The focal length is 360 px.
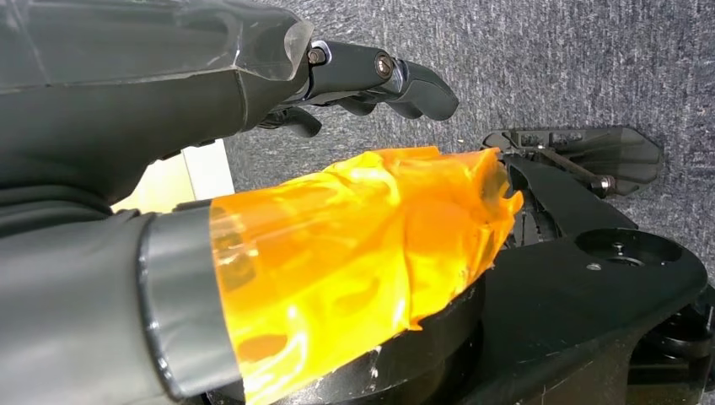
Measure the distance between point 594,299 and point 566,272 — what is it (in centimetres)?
2.1

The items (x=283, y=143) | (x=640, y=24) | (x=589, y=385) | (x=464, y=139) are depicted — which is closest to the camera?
(x=589, y=385)

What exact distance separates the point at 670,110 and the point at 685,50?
0.06 meters

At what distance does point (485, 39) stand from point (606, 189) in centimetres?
31.3

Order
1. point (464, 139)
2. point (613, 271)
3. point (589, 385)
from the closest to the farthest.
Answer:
1. point (589, 385)
2. point (613, 271)
3. point (464, 139)

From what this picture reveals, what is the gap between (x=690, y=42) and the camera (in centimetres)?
38.5

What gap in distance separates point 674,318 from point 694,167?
368 mm

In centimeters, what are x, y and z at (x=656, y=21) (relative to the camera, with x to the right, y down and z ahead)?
(32.8, -20.3, 39.7)

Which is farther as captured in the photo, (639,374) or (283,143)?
(283,143)

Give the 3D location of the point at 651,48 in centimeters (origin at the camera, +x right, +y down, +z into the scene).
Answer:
(33.0, -17.8, 40.6)

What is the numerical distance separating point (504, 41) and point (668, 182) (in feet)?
0.88

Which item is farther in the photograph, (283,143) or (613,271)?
(283,143)

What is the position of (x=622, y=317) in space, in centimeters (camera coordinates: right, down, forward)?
(9.5, 4.0, 13.0)

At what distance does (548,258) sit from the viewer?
0.18m

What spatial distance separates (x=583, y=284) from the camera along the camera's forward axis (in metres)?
0.15

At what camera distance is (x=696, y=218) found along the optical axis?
1.394 feet

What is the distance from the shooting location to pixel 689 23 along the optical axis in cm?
38.2

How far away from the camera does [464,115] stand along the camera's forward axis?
563mm

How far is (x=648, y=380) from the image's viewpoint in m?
0.14

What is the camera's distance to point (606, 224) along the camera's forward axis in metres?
0.22

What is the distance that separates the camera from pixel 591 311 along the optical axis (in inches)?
5.28

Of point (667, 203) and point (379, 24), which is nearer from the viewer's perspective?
point (667, 203)

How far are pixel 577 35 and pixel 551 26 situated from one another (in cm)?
3.2
